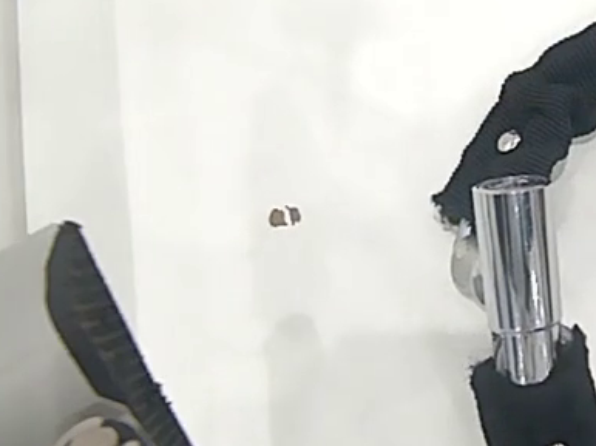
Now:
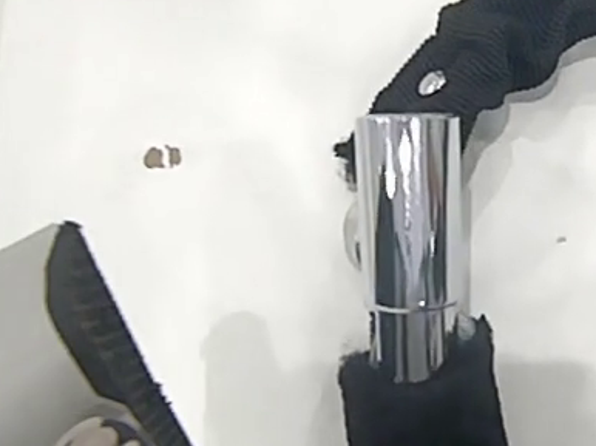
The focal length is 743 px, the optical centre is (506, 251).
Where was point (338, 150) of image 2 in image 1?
[435, 199]
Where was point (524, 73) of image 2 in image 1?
[582, 126]
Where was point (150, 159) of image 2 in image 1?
[274, 219]
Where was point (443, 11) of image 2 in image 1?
[509, 78]
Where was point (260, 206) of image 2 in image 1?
[373, 250]
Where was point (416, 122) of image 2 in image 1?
[514, 189]
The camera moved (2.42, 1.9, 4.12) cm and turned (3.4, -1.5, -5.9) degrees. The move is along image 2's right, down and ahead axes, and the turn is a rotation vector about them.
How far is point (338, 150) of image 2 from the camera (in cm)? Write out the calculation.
Match in image 1: (435, 199)
Lens distortion: small
Without the rotation = (435, 199) rotated by (-3.4, 1.5, 5.9) degrees = (458, 237)
Shift in x = 458 - 338 = 120 px
Pixels from centre = 458 - 506 = -48 px
Depth = (focal length * move right - pixels from centre * move ahead) / shift = (743 * 2.42 - (-48) * 4.12) / 120 = (1798.06 - (-197.76)) / 120 = 1995.82 / 120 = 16.6 cm
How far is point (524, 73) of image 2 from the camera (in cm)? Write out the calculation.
Match in image 1: (582, 126)
Lens distortion: small
Without the rotation = (582, 126) rotated by (-3.4, 1.5, 5.9) degrees = (611, 180)
Shift in y = 180 - 73 = 107 px
Pixels from centre = 180 - 251 = -71 px
Depth = (focal length * move down - pixels from centre * move ahead) / shift = (743 * 1.9 - (-71) * 4.12) / 107 = (1411.7 - (-292.52)) / 107 = 1704.22 / 107 = 15.9 cm
